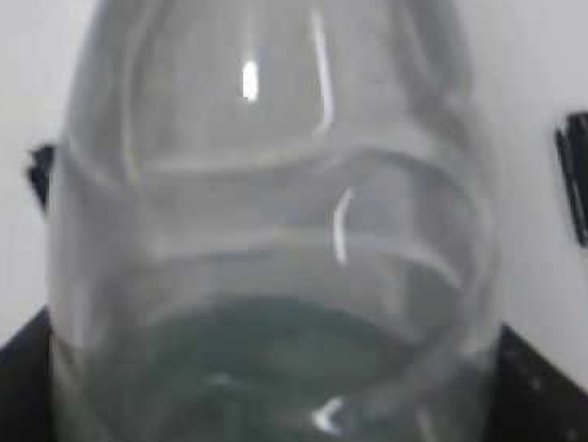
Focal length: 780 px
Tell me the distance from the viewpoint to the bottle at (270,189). approximately 10.2 inches
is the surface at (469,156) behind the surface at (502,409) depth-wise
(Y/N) Y
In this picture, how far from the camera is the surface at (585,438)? approximately 3.3 inches
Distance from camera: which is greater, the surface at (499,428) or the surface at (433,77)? the surface at (433,77)
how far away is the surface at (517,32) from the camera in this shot approximately 10.0 inches
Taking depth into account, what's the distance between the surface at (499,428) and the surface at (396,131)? approximately 6.8 inches
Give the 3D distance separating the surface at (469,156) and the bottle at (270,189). approximately 2.6 inches
